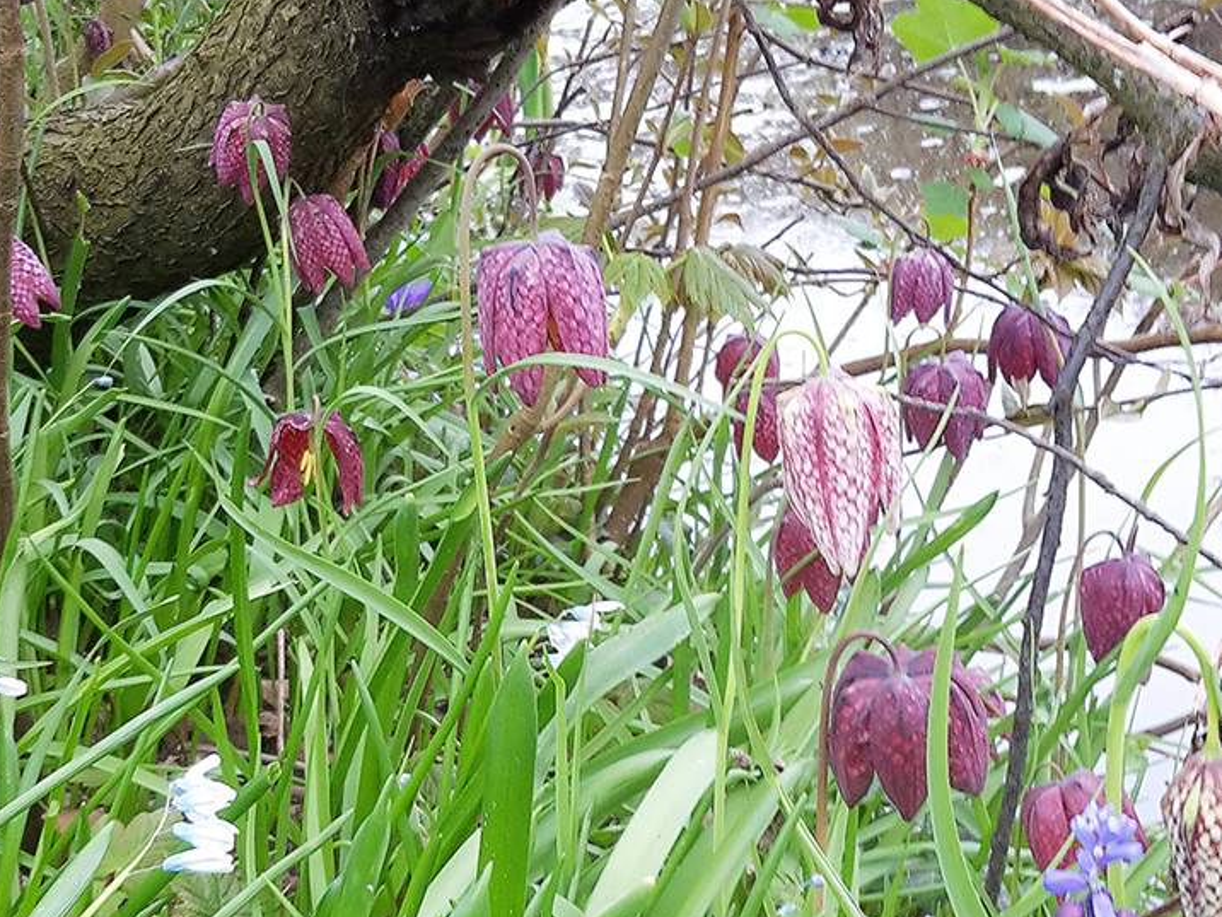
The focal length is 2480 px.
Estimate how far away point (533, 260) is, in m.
0.65
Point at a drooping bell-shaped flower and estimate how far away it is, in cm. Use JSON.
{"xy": [840, 463], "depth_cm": 54.3}
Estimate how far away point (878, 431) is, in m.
0.55
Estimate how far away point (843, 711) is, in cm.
53.9
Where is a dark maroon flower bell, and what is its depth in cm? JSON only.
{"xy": [903, 728], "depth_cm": 53.0}
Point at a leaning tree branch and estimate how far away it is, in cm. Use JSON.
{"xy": [1059, 509], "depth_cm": 55.3}
